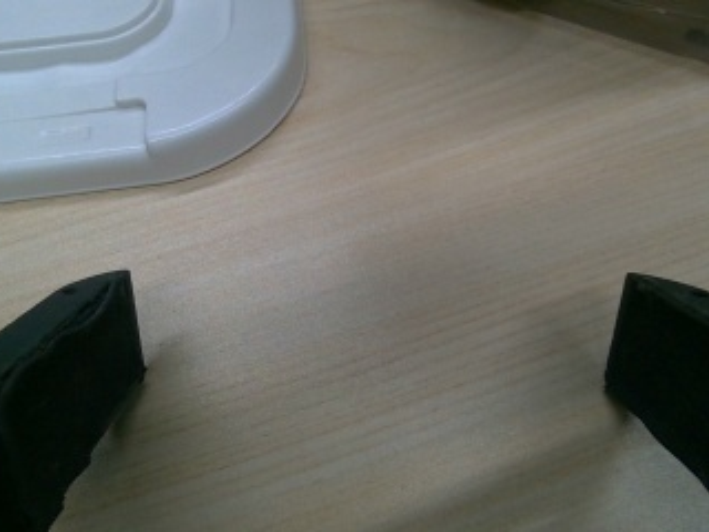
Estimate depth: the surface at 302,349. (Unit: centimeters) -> About 10 cm.
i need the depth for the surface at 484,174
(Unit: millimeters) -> I'd say 123 mm.
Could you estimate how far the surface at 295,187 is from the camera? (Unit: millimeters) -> The surface at 295,187 sits about 119 mm away.
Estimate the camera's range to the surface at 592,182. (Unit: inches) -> Approximately 5 in.
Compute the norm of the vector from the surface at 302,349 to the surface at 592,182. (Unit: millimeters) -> Roughly 83 mm.
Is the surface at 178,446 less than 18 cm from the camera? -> Yes
